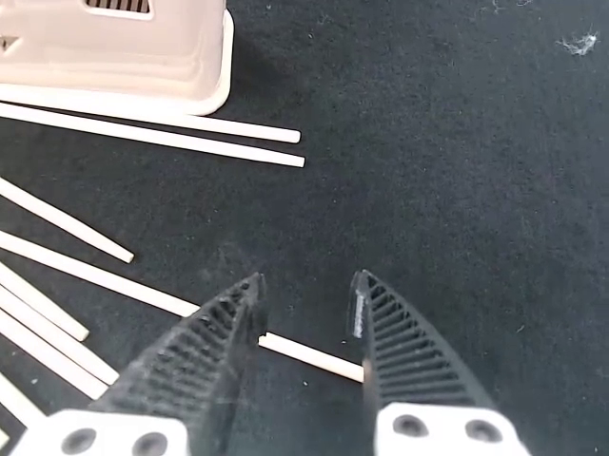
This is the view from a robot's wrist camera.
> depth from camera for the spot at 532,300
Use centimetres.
20.1
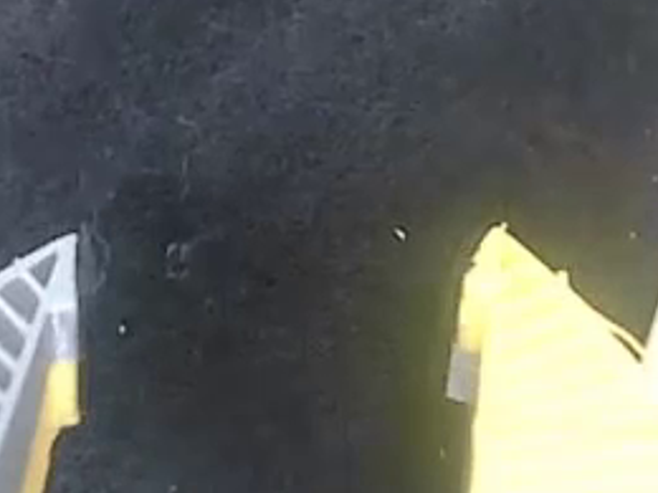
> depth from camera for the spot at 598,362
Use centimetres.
11.1
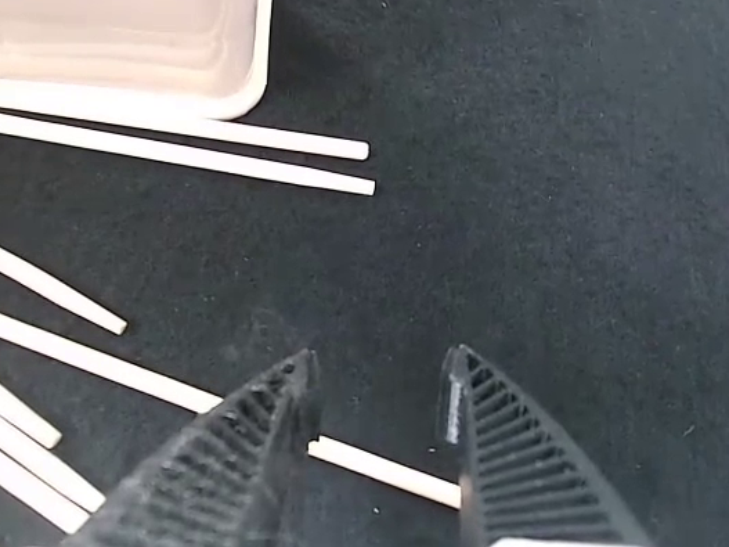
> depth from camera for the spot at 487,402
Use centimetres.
11.5
